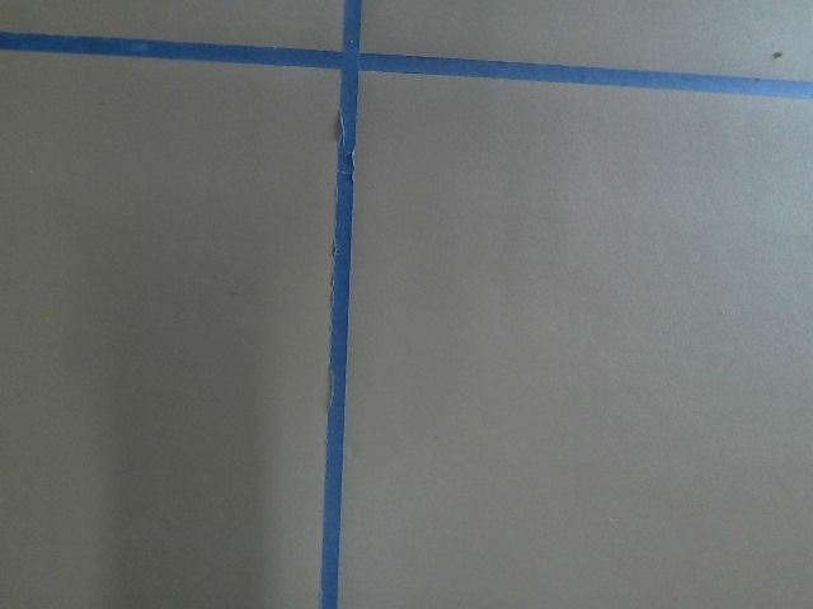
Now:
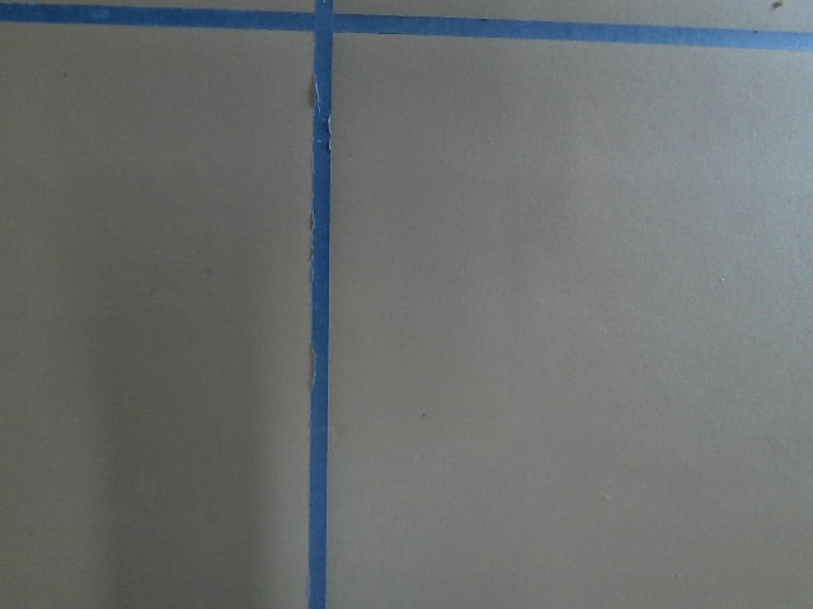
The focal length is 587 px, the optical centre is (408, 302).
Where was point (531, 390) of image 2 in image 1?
[540, 415]
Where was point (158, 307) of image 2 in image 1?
[183, 327]
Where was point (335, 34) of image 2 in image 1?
[361, 72]
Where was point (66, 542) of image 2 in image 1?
[86, 553]
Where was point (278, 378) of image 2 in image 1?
[297, 398]
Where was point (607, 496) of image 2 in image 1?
[611, 519]
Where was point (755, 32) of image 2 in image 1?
[756, 80]
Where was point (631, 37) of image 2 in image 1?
[640, 82]
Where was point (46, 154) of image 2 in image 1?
[82, 178]
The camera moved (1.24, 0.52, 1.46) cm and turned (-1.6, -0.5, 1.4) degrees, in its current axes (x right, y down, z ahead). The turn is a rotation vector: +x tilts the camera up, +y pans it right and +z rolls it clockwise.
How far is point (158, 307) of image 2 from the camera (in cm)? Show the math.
Match in image 1: (183, 327)
Lens distortion: small
Without the rotation = (183, 327) rotated by (1.6, 0.5, -1.4) degrees = (190, 316)
Disparity in x = 190 − 158 = 32 px
Pixels from centre = 190 − 408 = -218 px
Depth = (focal length × move right − pixels from centre × move ahead) ÷ disparity = (587 × 1.24 − (-218) × 1.46) ÷ 32 = (727.88 − (-318.28)) ÷ 32 = 1046.16 ÷ 32 = 32.7 cm
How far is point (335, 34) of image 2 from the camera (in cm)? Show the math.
Match in image 1: (361, 72)
Lens distortion: small
Without the rotation = (361, 72) rotated by (1.6, 0.5, -1.4) degrees = (360, 54)
Disparity in x = 360 − 335 = 25 px
Pixels from centre = 360 − 408 = -48 px
Depth = (focal length × move right − pixels from centre × move ahead) ÷ disparity = (587 × 1.24 − (-48) × 1.46) ÷ 25 = (727.88 − (-70.08)) ÷ 25 = 797.96 ÷ 25 = 31.9 cm
